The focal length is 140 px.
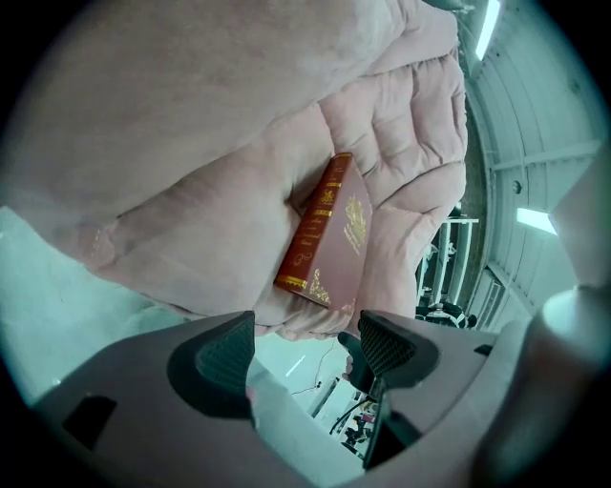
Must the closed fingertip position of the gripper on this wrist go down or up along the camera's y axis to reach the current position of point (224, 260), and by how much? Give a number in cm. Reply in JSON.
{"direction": "up", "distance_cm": 3.9}

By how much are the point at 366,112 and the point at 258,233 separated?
354mm

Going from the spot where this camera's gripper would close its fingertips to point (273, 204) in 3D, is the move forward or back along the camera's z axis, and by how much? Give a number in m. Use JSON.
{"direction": "forward", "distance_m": 0.023}

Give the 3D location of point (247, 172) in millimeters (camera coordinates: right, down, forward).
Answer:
(-46, -53, 102)

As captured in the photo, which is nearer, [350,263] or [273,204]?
[273,204]

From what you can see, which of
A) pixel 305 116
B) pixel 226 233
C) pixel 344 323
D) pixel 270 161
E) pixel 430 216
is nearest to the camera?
pixel 226 233

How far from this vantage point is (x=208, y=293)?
0.09 metres

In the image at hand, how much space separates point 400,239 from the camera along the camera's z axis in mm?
340

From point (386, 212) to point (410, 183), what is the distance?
135 mm

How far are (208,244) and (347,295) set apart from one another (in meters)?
0.21

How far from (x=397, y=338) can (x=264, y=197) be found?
0.433 feet

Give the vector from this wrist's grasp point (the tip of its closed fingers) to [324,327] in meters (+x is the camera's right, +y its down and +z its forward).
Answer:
(0.025, 0.119, 0.148)

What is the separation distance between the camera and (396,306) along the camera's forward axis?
0.918ft

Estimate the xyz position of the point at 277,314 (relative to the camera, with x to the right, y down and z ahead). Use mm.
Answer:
(-39, 98, 176)

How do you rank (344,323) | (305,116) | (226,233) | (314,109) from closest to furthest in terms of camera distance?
(226,233) < (305,116) < (314,109) < (344,323)

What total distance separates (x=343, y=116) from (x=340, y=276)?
12.17 inches

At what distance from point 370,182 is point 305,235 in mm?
307

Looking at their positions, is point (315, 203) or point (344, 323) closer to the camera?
point (315, 203)

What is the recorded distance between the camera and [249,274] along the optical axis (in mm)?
119

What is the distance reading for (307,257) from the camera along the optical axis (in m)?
0.16

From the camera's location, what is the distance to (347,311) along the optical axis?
9.07 inches

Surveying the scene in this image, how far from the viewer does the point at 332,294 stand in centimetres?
18.8

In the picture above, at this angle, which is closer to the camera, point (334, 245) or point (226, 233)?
point (226, 233)

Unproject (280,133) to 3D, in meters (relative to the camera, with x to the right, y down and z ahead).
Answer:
(-0.029, -0.113, 0.131)

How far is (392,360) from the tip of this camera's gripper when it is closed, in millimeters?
68

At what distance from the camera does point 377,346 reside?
0.206ft

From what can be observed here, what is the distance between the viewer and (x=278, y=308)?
174mm
